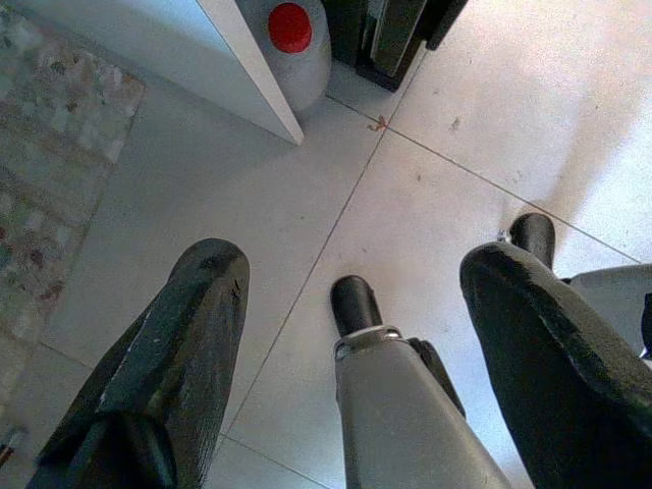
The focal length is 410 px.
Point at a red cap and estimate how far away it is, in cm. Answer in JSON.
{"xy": [293, 31], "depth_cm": 38.9}
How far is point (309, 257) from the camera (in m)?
0.642
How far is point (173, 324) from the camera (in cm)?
6.5
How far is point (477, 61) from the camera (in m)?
0.607
